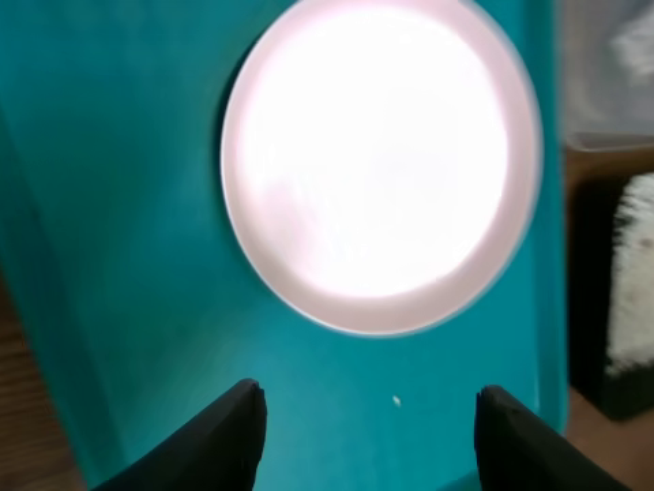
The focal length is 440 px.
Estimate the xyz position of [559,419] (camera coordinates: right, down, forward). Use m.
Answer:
(0.181, 0.135, 0.325)

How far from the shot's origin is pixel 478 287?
0.270m

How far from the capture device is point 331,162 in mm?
236

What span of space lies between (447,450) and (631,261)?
210mm

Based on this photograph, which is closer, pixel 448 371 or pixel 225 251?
pixel 225 251

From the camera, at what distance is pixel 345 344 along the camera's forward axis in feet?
0.873

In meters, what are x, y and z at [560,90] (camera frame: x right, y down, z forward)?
(0.150, -0.099, 0.269)

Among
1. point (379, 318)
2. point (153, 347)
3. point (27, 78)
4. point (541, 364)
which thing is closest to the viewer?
point (27, 78)

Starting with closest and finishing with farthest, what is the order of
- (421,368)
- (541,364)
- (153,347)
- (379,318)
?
(153,347) < (379,318) < (421,368) < (541,364)

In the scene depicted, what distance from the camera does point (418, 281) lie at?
0.882 ft

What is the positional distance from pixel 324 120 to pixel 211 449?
0.618ft

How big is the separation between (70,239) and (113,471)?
12.0 cm

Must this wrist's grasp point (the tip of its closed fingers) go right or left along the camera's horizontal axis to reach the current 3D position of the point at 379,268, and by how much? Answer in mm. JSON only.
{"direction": "right", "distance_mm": 22}

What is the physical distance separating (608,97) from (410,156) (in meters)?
0.153

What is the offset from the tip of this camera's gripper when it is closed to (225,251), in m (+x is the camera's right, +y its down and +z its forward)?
(-0.060, -0.031, 0.139)

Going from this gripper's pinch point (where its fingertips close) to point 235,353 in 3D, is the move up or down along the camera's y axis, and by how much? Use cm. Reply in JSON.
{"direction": "down", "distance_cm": 2.5}

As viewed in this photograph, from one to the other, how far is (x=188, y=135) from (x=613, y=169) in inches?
11.32

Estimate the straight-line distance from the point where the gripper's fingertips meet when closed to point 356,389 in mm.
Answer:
189

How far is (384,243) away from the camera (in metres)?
0.256

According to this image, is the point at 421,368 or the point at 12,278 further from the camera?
the point at 421,368

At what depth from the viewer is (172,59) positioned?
209 millimetres

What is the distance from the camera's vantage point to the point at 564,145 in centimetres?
28.2

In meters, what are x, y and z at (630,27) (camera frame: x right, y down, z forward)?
(0.200, -0.144, 0.271)

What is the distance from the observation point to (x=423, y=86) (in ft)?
0.799

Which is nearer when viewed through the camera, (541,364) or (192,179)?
(192,179)

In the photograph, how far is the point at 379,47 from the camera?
0.230 metres

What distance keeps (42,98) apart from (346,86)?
135 millimetres
